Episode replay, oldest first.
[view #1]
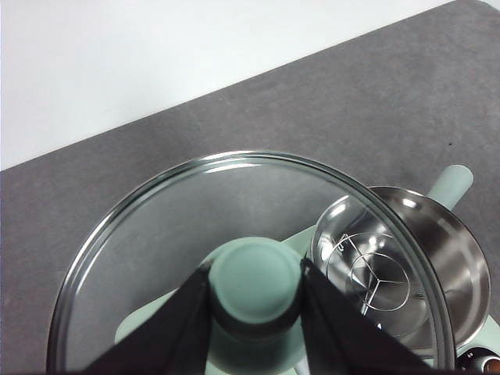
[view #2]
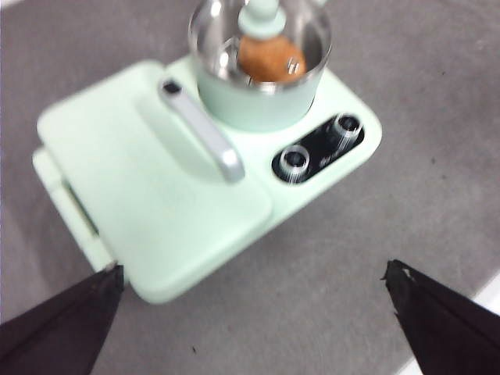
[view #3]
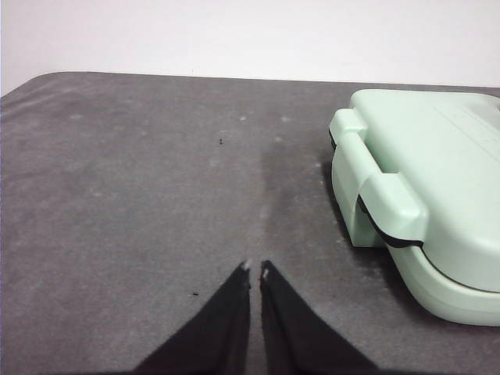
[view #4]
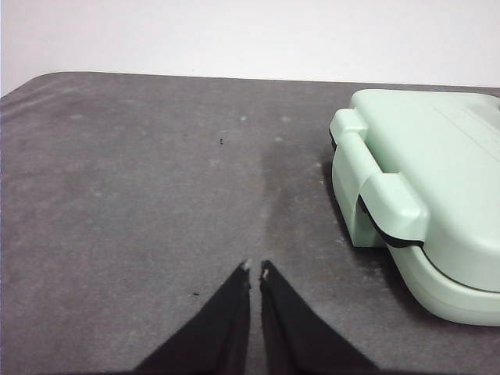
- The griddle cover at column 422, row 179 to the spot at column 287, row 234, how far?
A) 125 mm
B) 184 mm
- A
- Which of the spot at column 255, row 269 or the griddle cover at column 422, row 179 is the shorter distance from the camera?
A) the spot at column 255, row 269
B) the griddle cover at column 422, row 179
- B
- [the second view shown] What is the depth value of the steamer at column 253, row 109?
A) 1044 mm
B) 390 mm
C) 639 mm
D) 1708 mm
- B
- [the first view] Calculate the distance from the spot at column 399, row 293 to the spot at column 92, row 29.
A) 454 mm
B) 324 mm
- A
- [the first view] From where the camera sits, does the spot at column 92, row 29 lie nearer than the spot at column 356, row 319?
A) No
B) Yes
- A
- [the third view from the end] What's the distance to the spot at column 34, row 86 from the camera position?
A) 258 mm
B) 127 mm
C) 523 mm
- C
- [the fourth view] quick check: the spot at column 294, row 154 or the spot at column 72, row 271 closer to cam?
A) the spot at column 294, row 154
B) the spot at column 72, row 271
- B
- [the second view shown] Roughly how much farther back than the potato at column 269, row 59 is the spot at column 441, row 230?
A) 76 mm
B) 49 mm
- A
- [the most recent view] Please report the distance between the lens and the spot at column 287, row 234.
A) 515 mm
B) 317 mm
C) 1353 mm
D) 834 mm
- B
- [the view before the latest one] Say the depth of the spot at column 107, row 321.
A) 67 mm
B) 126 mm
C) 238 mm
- C
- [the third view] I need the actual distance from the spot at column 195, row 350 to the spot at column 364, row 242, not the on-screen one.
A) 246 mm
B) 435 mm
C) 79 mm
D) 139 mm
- A
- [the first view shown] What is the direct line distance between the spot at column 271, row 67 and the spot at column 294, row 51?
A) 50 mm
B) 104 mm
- A
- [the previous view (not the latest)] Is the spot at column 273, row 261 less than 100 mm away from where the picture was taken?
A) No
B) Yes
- A
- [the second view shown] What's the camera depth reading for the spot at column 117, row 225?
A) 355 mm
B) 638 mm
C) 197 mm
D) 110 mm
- A
